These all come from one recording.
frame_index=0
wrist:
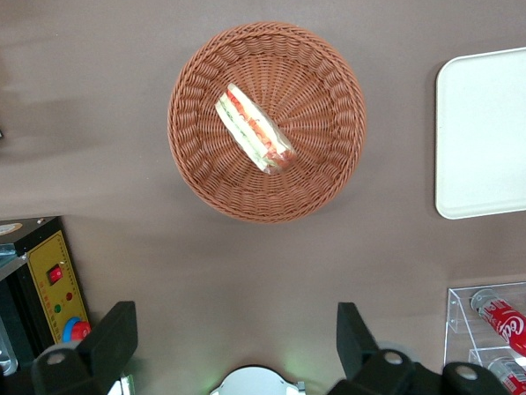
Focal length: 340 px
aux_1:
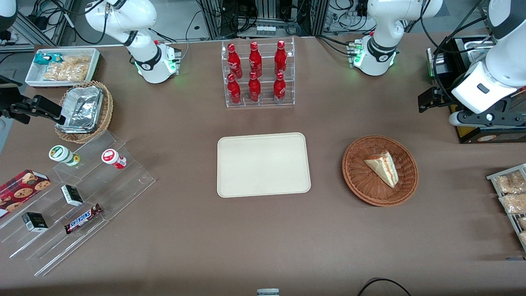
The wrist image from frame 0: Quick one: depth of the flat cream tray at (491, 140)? about 556 millimeters
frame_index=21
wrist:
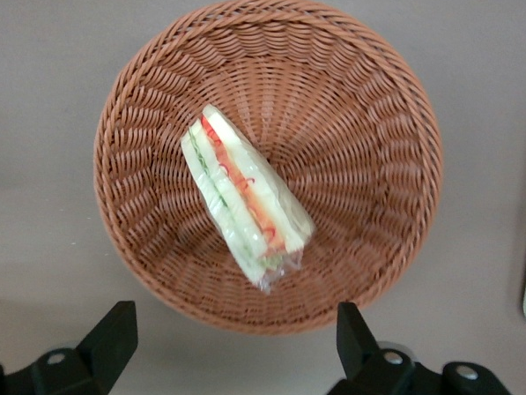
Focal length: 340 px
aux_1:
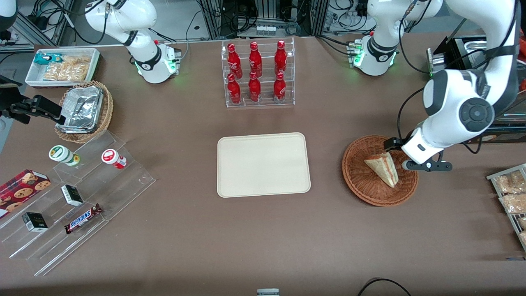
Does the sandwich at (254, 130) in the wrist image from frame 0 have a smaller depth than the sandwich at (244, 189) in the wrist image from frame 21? no
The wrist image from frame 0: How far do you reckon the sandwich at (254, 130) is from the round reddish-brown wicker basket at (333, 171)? about 153 millimeters
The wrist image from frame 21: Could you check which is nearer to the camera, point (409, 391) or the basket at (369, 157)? point (409, 391)
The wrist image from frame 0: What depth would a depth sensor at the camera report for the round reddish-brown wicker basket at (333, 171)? about 539 millimeters
